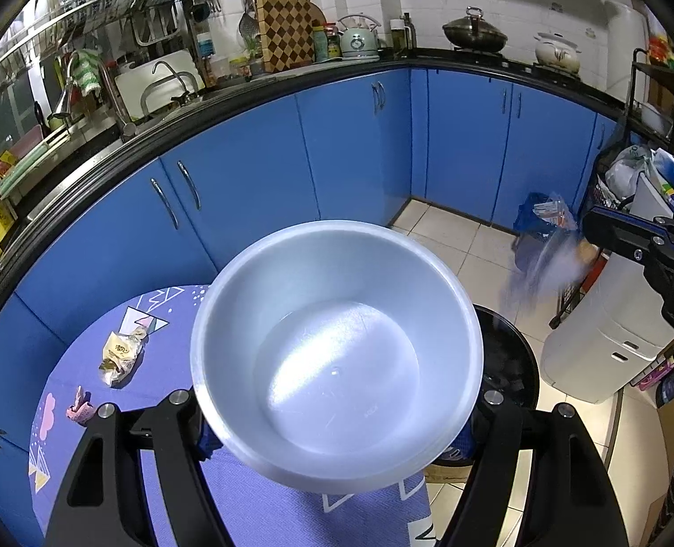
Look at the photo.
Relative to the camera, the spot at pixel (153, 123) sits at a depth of 0.61 m.
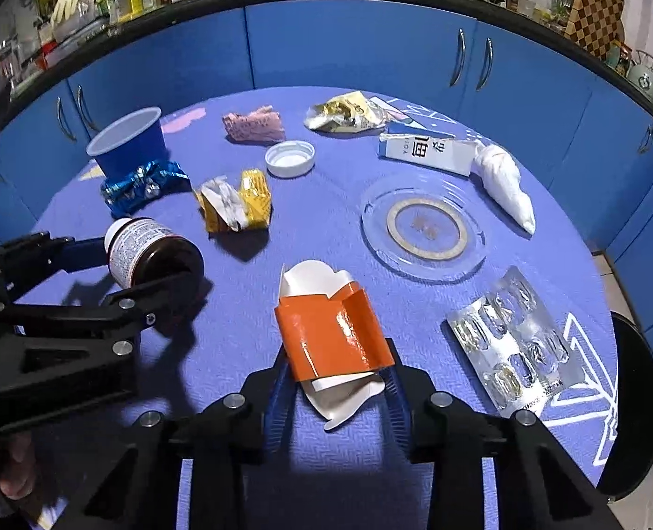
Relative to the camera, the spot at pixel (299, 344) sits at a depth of 0.10 m.
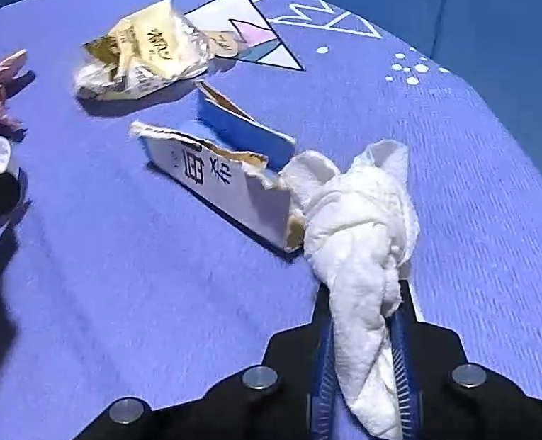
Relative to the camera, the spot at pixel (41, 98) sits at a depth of 0.22 m.
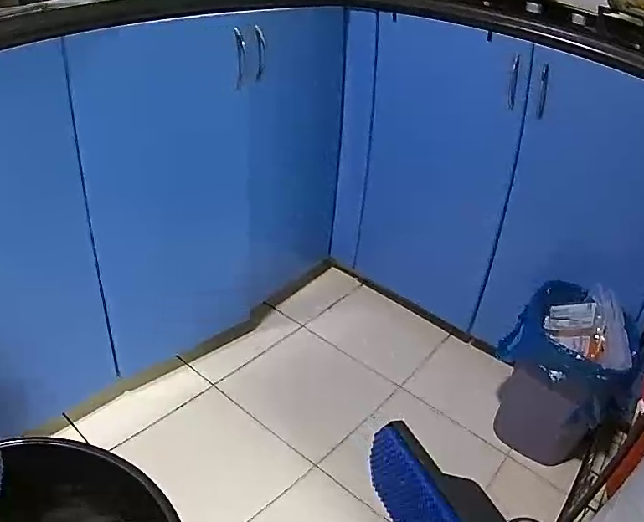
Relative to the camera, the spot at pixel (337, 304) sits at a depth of 1.35 m.
